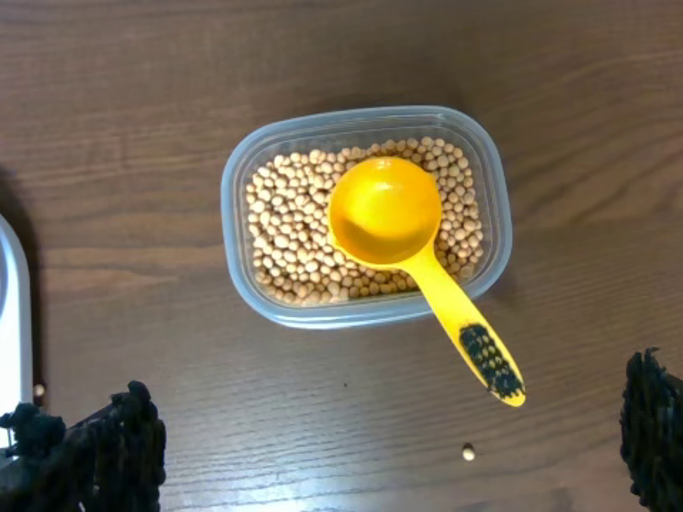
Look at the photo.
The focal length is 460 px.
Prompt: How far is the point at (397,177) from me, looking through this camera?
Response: around 26.4 centimeters

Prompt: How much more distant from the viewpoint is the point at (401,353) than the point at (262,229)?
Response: around 4.6 centimeters

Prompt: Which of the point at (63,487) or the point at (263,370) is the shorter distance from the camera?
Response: the point at (63,487)

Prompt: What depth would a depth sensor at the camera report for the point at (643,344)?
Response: around 31.6 centimeters

